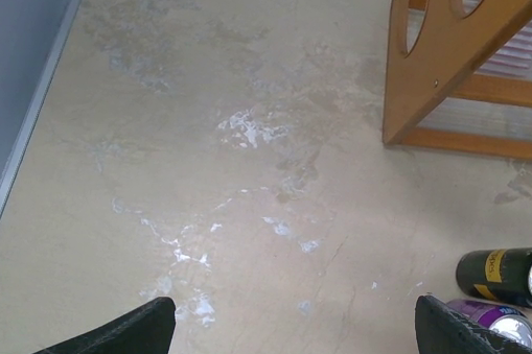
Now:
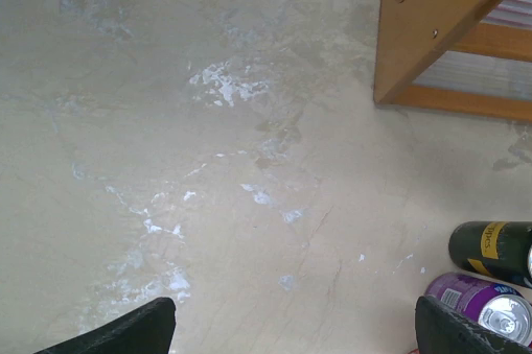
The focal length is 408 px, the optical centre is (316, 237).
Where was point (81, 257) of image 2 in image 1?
[115, 283]
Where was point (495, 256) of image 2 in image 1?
[499, 279]
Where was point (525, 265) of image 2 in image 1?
[526, 286]
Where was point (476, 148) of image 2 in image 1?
[478, 184]
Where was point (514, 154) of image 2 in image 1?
[514, 188]
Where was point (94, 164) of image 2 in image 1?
[131, 199]
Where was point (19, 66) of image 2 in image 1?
[71, 115]
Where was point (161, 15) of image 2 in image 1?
[195, 70]
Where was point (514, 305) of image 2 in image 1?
[519, 325]
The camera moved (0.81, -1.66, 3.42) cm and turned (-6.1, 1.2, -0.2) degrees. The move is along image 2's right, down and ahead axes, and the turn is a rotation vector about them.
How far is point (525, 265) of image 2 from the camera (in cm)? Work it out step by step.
Same point in image 1: (526, 286)
Lens distortion: small
Without the rotation = (526, 286) rotated by (6.1, -1.2, 0.2) degrees = (514, 243)
Parallax in y = 243 − 265 = -22 px
Pixels from centre = 243 − 237 = 6 px
Depth = (focal length × move down − pixels from centre × move ahead) ÷ parallax = (408 × (-1.66) − 6 × 3.42) ÷ (-22) = (-677.28 − 20.52) ÷ (-22) = -697.8 ÷ (-22) = 31.7 cm
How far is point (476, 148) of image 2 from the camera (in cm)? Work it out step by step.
Same point in image 1: (478, 184)
Lens distortion: small
Without the rotation = (478, 184) rotated by (6.1, -1.2, 0.2) degrees = (472, 140)
Parallax in y = 140 − 148 = -8 px, too small to triangulate
Depth ≈ 45.5 cm
